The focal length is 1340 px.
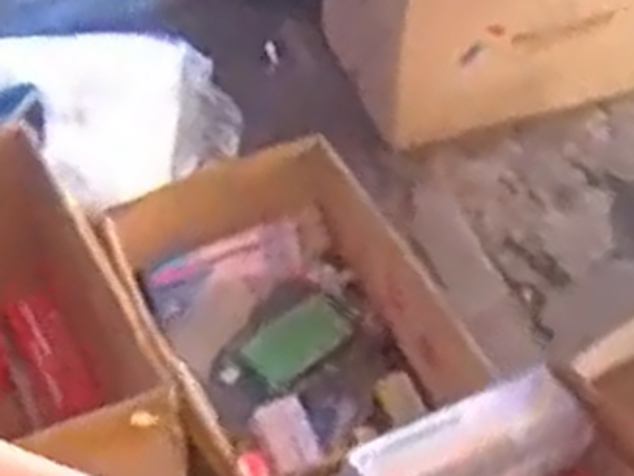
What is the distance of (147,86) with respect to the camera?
1.997m

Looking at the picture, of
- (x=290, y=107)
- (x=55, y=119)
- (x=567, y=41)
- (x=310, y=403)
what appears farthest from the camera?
(x=290, y=107)

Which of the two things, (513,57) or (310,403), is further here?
(513,57)

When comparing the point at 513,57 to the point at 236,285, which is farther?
the point at 513,57

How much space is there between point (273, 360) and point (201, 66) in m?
0.513

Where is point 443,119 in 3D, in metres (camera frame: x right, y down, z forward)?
(0.203, -0.191, 2.173)

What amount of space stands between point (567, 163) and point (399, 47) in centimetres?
42.9

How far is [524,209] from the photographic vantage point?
227.1 cm

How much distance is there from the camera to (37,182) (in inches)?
68.59

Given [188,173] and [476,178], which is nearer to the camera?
[188,173]

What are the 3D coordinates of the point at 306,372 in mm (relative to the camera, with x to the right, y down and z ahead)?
(-15, 181, 1814)

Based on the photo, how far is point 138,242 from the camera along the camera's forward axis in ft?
6.136

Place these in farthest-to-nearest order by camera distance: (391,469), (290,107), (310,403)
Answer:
(290,107) > (310,403) > (391,469)

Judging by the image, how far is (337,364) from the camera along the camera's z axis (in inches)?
72.37

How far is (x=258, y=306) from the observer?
1895 millimetres

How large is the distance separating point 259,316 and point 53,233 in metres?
0.322

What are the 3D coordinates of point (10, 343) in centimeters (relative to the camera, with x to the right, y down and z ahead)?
(-40.2, 13.9, 174.9)

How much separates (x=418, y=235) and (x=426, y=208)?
11.5 cm

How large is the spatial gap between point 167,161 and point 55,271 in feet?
0.963

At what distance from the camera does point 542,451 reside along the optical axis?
154.2 centimetres

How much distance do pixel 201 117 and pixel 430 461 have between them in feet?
2.586

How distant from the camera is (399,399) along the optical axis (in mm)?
1820

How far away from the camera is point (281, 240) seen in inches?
75.50
